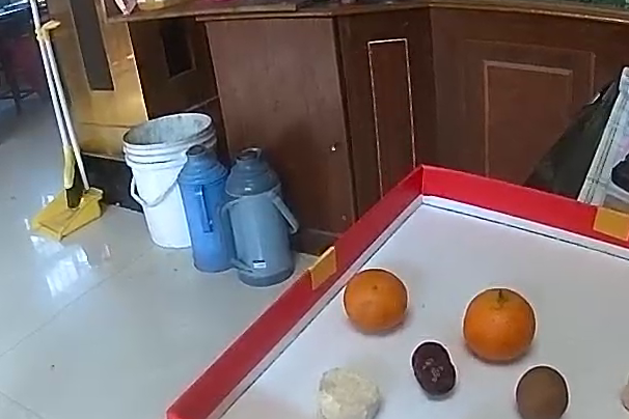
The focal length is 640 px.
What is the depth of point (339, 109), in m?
1.56
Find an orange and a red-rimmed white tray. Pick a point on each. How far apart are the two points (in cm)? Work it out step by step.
Orange: at (500, 325), depth ~ 27.6 cm
Red-rimmed white tray: at (604, 278), depth ~ 33.7 cm
Offset in the image plane ~ 9.8 cm
Depth offset = 33.7 - 27.6 = 6.1 cm
Distance = sqrt(offset in the image plane**2 + depth offset**2) = sqrt(9.8**2 + 6.1**2) = 11.5 cm
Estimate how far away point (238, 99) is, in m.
1.75
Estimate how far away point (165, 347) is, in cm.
166.6
